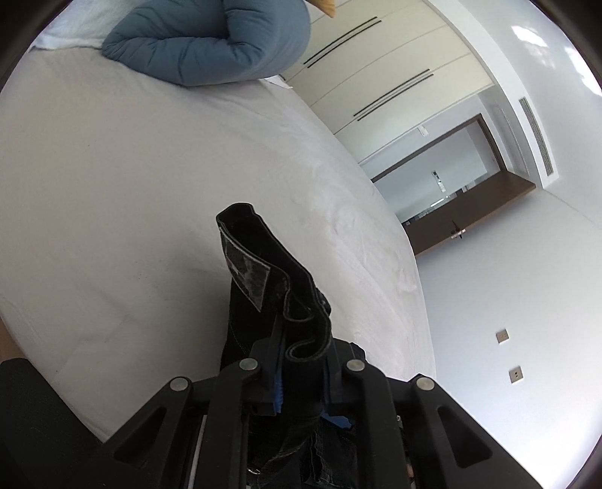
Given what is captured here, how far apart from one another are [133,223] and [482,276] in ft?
8.458

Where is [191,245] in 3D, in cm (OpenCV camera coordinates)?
(-12.0, -1.7, 23.7)

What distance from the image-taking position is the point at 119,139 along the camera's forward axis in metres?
0.203

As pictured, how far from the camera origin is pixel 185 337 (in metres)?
0.190

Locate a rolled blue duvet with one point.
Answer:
[211,41]

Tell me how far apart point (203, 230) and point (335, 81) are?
2869 mm

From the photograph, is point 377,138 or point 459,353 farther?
point 377,138

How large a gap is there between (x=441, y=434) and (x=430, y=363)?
85.3 centimetres

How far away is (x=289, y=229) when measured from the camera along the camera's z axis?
40.6 centimetres

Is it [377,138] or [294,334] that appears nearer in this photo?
[294,334]

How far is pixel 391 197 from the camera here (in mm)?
3636

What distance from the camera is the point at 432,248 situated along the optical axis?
2.541m

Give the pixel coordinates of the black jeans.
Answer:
[263,286]

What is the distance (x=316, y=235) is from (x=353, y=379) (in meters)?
0.416

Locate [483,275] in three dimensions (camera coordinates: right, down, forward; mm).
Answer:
(1857, 157, 1789)

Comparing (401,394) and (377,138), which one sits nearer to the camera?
(401,394)

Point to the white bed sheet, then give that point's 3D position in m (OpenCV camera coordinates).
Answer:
(132, 169), at (-0.203, -0.110, 0.210)

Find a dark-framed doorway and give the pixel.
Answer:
(463,188)

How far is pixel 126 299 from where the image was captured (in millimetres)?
161

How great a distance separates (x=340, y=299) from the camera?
0.437 m

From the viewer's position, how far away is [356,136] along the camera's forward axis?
2488mm
